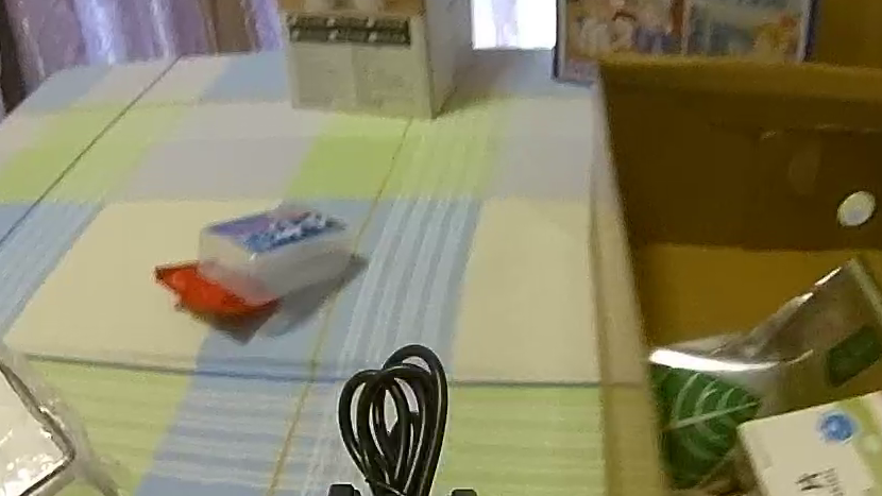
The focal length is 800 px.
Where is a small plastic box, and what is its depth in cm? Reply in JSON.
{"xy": [264, 256], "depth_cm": 43.0}
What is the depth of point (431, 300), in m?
0.46
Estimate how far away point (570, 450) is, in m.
0.37
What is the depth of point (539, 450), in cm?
37.3
